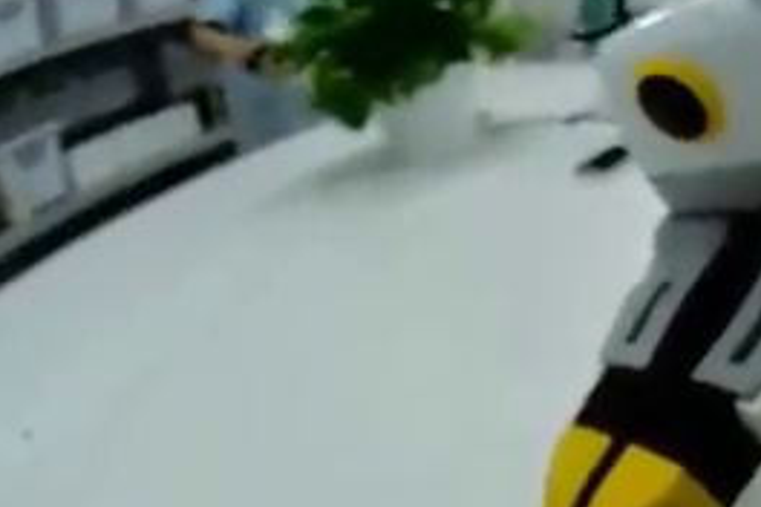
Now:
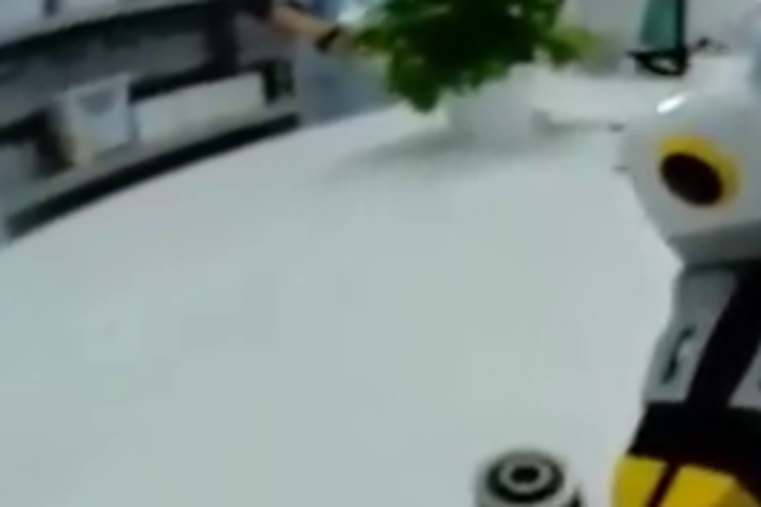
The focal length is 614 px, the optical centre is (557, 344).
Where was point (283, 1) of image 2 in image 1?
[204, 23]
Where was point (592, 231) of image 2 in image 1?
[560, 255]
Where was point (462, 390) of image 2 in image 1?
out of view
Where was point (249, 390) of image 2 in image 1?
out of view
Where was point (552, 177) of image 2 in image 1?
[505, 188]
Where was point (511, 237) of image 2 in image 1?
[467, 274]
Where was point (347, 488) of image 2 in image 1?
out of view
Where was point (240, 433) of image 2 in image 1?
out of view
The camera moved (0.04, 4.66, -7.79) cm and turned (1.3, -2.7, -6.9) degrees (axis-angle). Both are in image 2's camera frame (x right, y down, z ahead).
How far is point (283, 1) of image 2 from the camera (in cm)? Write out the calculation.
In image 1: (204, 23)
Lens distortion: too large to triangulate
Estimated depth ≈ 143.5 cm
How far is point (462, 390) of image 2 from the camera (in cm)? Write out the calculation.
In image 1: out of view, so can't triangulate
Estimated depth ≈ 33.1 cm
